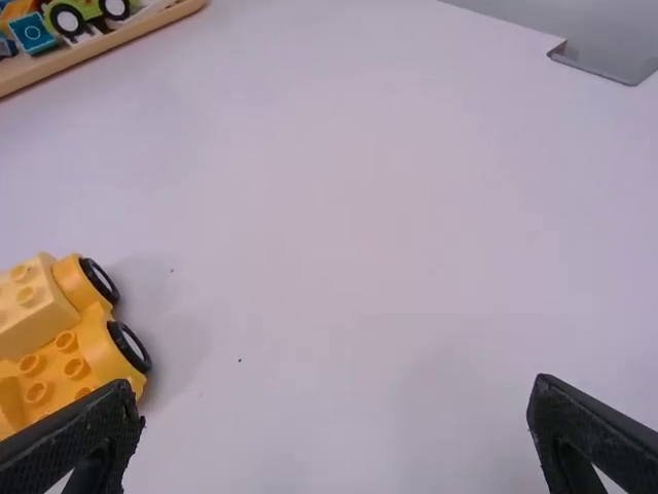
Which is the more faraway one, point (232, 314) or point (392, 474)?
Answer: point (232, 314)
Does point (388, 392) or point (337, 174) sit farther from the camera?
Answer: point (337, 174)
What depth does the camera see point (17, 277) at? Roughly is fine.
Answer: around 17 cm
